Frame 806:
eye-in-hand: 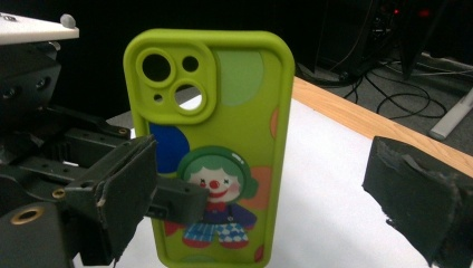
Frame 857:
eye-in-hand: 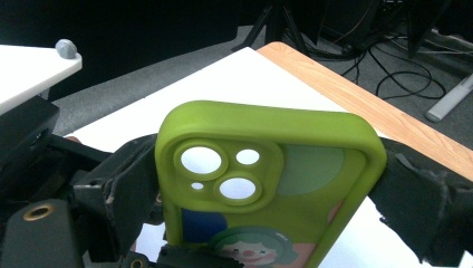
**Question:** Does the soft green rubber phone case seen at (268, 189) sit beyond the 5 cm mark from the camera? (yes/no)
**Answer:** Yes

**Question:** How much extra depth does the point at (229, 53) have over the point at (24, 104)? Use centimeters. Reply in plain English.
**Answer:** The distance from the camera to the point at (229, 53) exceeds that to the point at (24, 104) by 138 cm.

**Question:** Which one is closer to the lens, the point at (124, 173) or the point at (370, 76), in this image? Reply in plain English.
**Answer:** When the point at (124, 173) and the point at (370, 76) are compared by distance to the camera, the closer is the point at (124, 173).

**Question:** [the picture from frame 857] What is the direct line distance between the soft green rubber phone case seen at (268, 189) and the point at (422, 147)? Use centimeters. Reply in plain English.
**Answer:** As the crow flies, the soft green rubber phone case seen at (268, 189) to the point at (422, 147) is 42 cm.

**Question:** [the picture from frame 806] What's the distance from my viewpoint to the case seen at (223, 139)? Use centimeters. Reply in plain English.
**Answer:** The case seen at (223, 139) appears at a camera distance of 12 cm.

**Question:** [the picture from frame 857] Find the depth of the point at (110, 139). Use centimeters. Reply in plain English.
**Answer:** As far as I can tell, the point at (110, 139) is 37 cm from the camera.

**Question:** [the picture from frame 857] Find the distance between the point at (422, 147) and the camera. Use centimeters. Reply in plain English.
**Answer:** The camera sees the point at (422, 147) at a depth of 39 cm.

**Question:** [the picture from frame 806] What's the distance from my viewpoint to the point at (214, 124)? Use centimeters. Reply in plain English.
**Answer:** The distance from the camera to the point at (214, 124) is 12 cm.

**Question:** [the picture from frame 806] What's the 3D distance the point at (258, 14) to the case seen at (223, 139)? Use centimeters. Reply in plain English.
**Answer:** The 3D distance between the point at (258, 14) and the case seen at (223, 139) comes to 141 cm.

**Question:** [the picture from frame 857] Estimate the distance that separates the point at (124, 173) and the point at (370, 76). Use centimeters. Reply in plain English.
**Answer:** The Euclidean distance from the point at (124, 173) to the point at (370, 76) measures 167 cm.

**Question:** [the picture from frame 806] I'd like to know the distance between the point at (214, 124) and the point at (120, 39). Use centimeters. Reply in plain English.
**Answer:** The direct distance between the point at (214, 124) and the point at (120, 39) works out to 111 cm.

